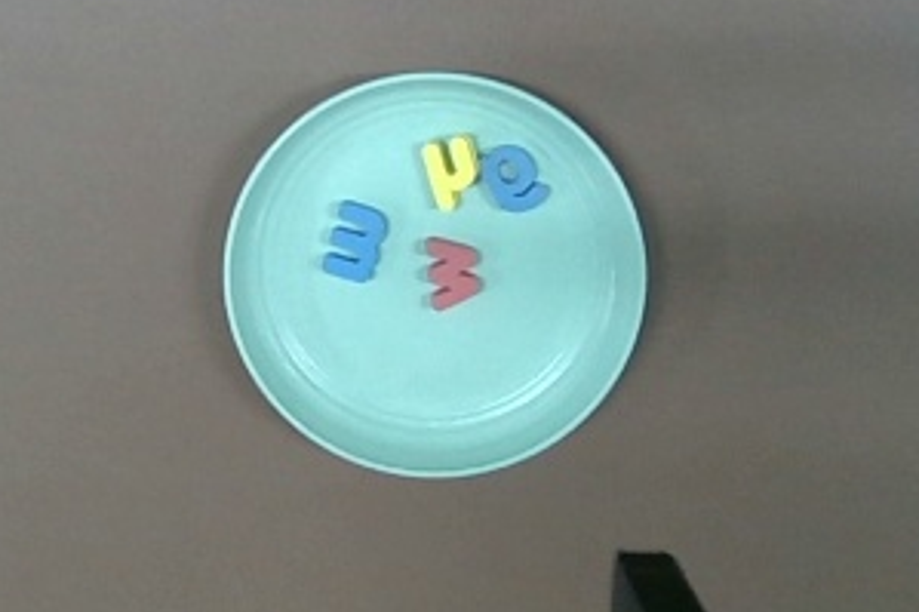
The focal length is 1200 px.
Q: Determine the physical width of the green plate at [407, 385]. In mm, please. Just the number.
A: 199
